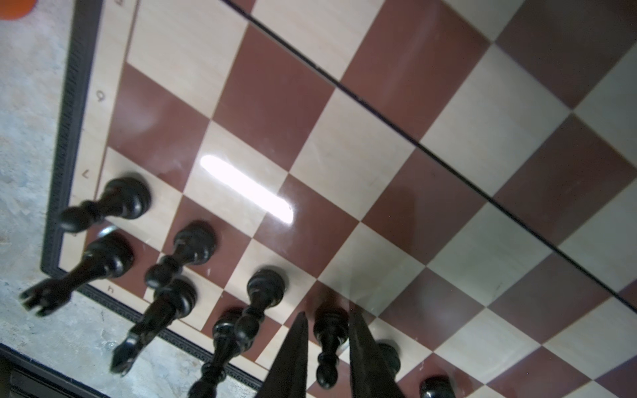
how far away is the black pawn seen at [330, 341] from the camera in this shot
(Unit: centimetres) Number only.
9.1
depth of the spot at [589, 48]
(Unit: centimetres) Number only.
6.1
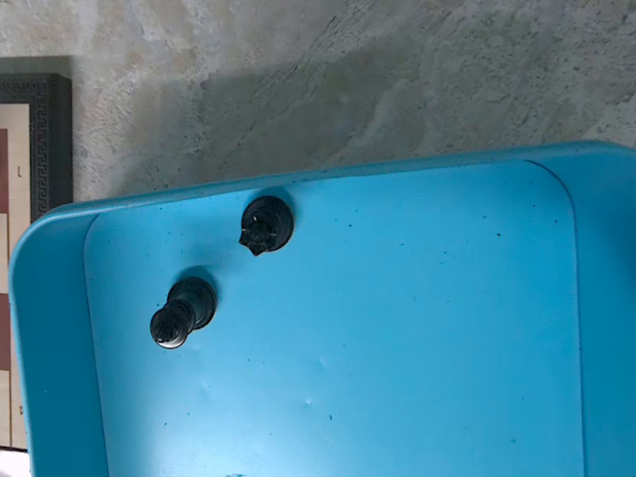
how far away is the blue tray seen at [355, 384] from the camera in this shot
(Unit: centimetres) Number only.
19.7
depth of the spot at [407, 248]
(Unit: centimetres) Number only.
19.3
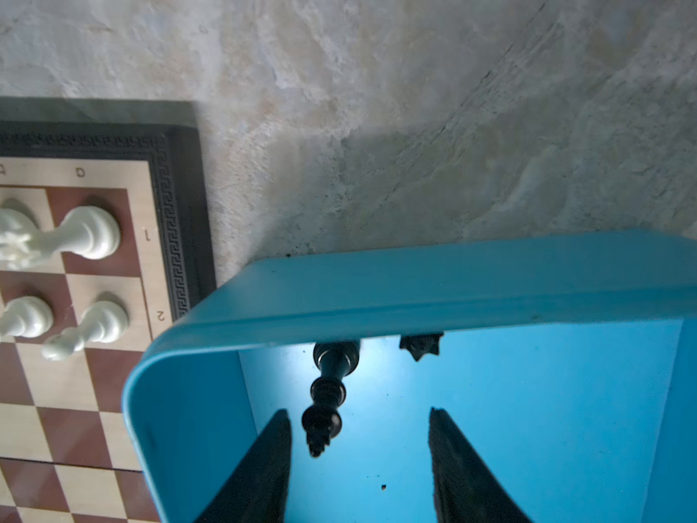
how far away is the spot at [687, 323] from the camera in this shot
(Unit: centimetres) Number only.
10.9
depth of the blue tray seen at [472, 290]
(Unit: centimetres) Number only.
7.0
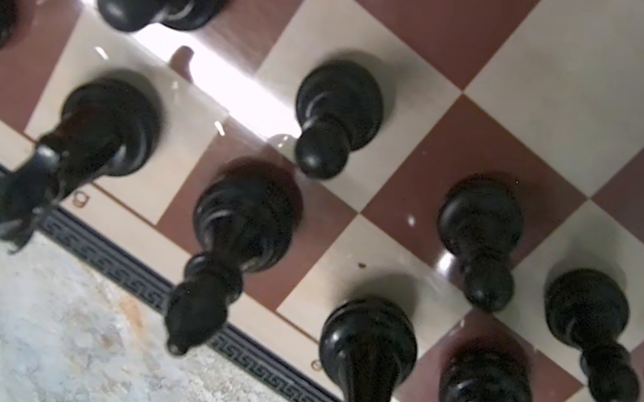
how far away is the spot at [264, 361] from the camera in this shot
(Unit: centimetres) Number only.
13.3
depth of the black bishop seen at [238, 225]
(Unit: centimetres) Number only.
10.3
